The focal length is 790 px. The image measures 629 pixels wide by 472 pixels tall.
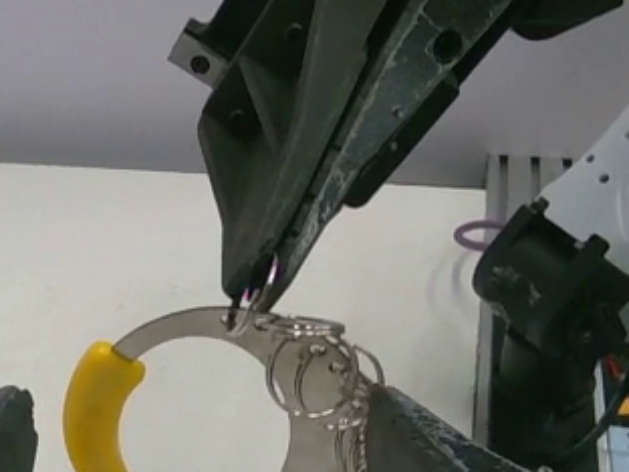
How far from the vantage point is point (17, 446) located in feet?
0.412

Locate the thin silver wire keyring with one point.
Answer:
[97, 416]

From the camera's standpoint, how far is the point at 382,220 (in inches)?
29.85

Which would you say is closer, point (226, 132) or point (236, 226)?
point (236, 226)

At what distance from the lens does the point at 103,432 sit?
19.1cm

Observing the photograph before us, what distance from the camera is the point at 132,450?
55.9 centimetres

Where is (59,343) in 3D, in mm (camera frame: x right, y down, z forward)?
(-216, 91, 645)

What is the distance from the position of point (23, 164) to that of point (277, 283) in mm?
756

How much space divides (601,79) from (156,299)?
1.499ft

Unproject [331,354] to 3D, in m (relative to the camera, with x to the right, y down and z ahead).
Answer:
(0.004, 0.028, 0.189)

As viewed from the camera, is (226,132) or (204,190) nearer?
(226,132)

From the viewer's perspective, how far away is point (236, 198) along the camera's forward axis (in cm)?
21.3

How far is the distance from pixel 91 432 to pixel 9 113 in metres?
0.798

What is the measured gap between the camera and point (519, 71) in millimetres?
791

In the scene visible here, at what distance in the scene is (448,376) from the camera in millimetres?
611

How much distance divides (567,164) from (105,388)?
28.42 inches

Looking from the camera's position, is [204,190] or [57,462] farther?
[204,190]

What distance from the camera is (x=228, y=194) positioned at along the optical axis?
214 mm
